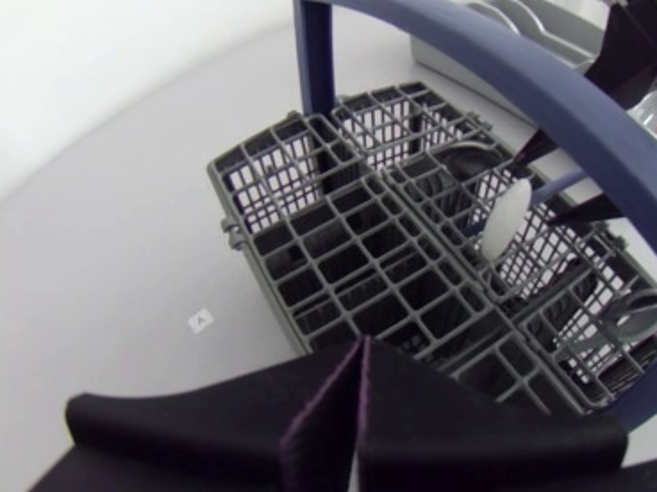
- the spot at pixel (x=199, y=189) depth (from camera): 38 centimetres
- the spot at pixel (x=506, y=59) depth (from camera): 8 centimetres
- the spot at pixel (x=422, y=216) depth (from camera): 17 centimetres
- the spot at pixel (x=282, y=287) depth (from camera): 16 centimetres
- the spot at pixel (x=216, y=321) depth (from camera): 30 centimetres
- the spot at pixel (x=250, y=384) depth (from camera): 7 centimetres
